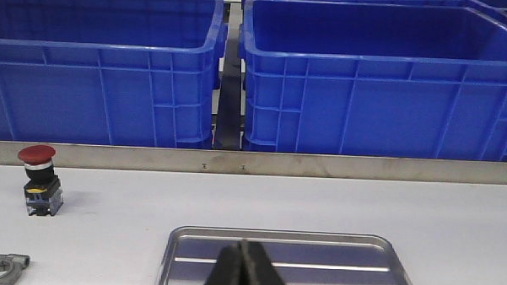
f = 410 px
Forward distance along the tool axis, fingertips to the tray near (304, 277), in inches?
9.4 in

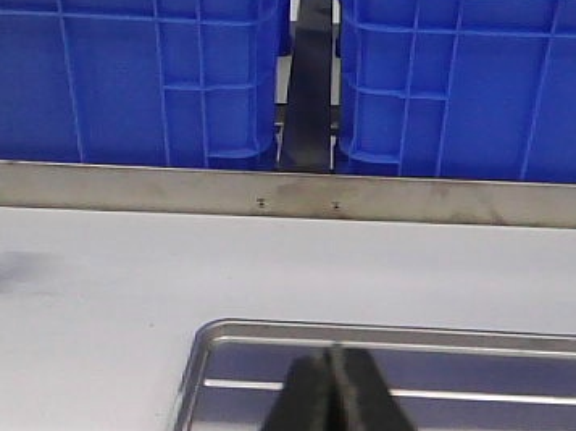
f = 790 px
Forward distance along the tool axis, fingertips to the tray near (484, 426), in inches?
9.1 in

